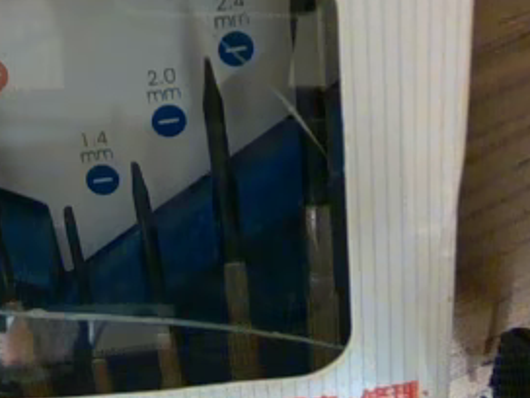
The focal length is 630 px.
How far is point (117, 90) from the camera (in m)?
0.073
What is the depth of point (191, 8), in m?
0.070
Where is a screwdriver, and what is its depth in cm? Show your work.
Position in the image: (242, 348)
Opposite edges: (213, 72), (246, 378)
Apparent size = sqrt((246 - 213)**2 + (378 - 72)**2) = 308 px
Real size ~ 3.5 cm
Depth = focal length * real size / apparent size = 630 * 3.5 / 308 = 7.2 cm
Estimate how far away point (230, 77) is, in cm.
7.3
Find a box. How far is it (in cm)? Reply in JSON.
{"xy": [69, 28], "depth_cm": 7.0}
